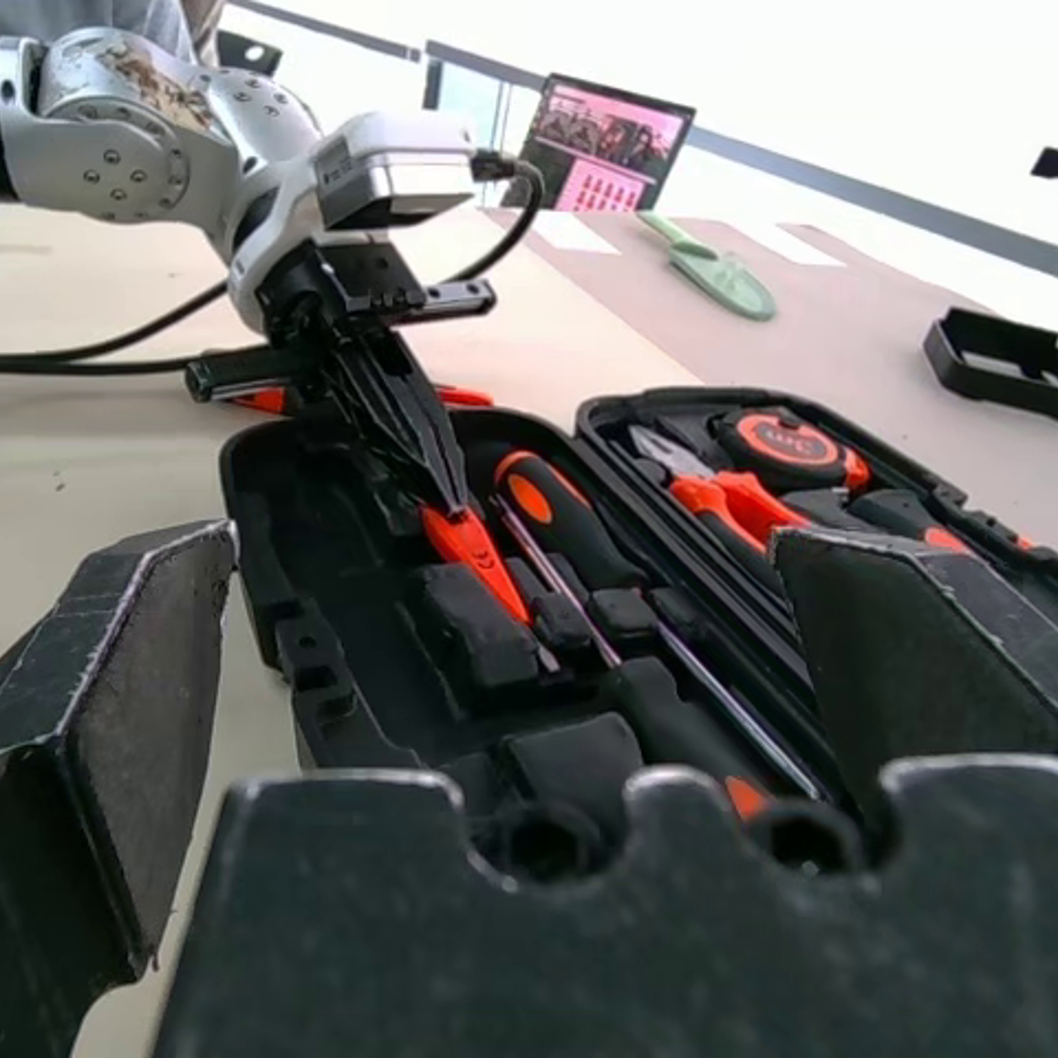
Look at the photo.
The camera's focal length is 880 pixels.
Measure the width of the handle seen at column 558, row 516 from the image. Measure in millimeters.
The handle seen at column 558, row 516: about 23 mm.
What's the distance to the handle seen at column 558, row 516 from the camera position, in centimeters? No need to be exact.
It's roughly 31 cm from the lens.
